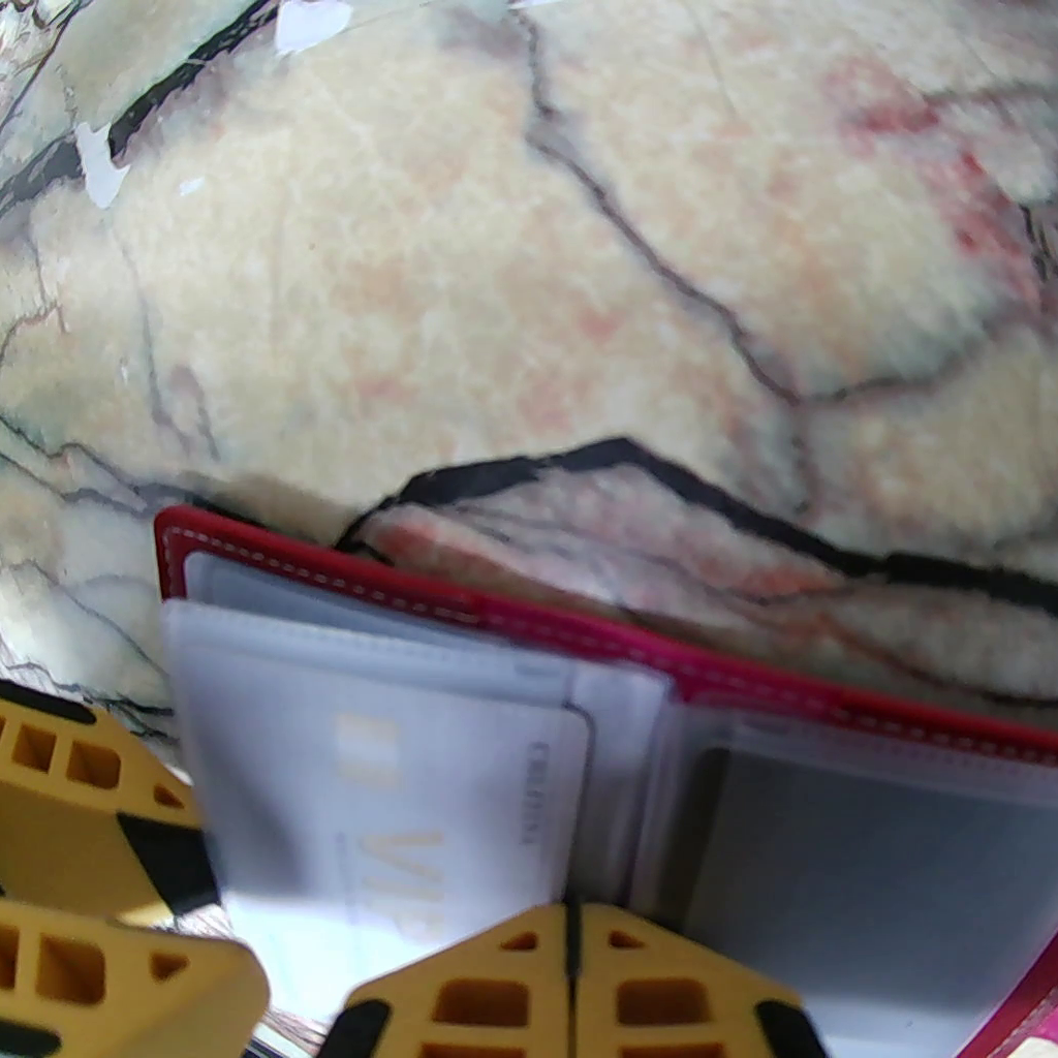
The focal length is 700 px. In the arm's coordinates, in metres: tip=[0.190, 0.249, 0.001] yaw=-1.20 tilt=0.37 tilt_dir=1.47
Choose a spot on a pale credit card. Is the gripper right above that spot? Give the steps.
Pale credit card: at (396, 815)
Spot straight below the gripper: (599, 868)
Offset right in the image ≈ -0.024 m
Offset up in the image ≈ 0.014 m
Image right, in the arm's axes = (cos(yaw), sin(yaw)) = (cos(-1.20), sin(-1.20)) = (0.362, -0.932)
Image up, in the arm's axes = (-sin(yaw), cos(yaw)) = (0.932, 0.362)
Move = offset right × image right + offset up × image up = -0.024 × (0.362, -0.932) + 0.014 × (0.932, 0.362) = (0.004, 0.027) m
New position = tip + move = (0.190, 0.249) + (0.004, 0.027) = (0.194, 0.276) m
Length of the move = √(0.004² + 0.027²) = 0.027 m
Lined up (within 0.02 m)? 0.027 ≥ 0.02, so no
